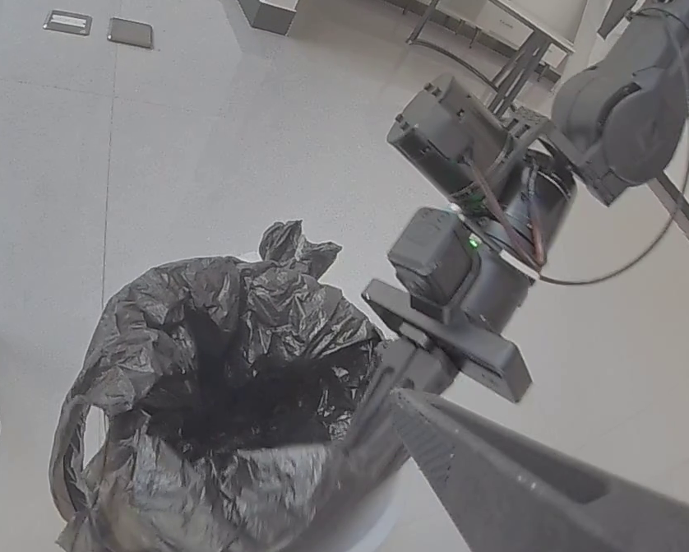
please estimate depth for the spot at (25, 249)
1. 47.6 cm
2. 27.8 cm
1.
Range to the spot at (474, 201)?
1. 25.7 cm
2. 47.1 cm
1.
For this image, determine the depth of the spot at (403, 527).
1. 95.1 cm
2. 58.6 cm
2.
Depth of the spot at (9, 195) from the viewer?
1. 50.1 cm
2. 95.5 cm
1.
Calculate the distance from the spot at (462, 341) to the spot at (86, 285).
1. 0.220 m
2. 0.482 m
2.
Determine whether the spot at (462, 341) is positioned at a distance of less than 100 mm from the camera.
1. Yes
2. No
2.
